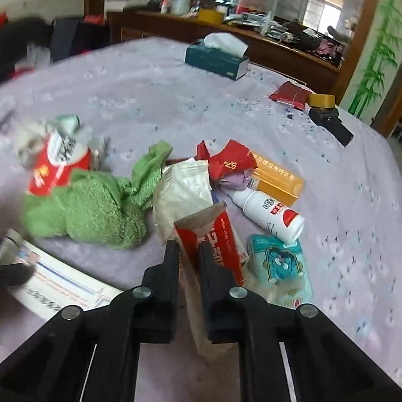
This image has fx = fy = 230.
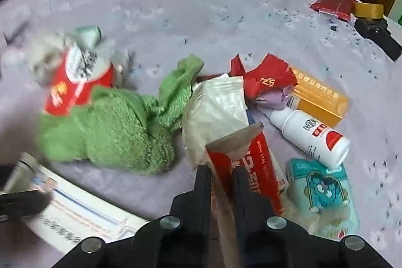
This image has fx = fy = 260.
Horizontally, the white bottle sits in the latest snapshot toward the right.
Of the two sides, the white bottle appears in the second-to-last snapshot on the right.
